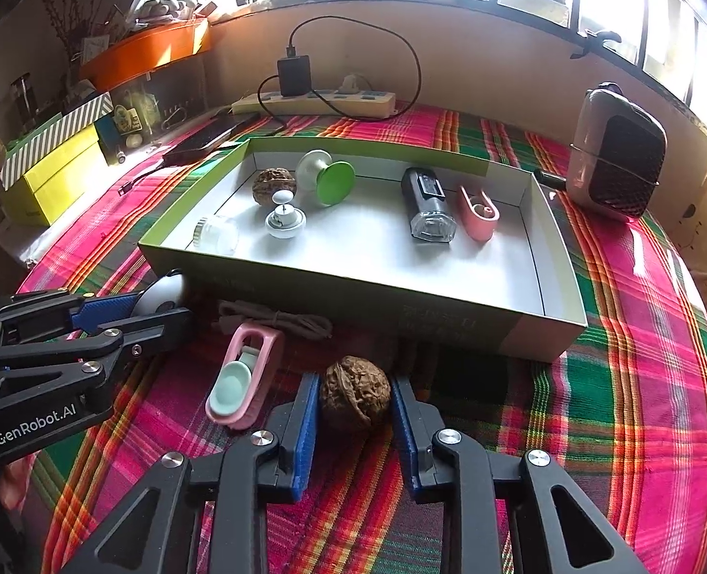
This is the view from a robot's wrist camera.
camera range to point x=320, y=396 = 4.2 inches
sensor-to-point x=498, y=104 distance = 15.3 inches
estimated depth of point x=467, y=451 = 2.7 inches
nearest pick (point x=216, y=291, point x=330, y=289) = point x=330, y=289
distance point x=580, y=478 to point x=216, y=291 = 8.4 inches
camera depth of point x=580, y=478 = 3.4 inches
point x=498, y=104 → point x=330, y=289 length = 18.7 inches
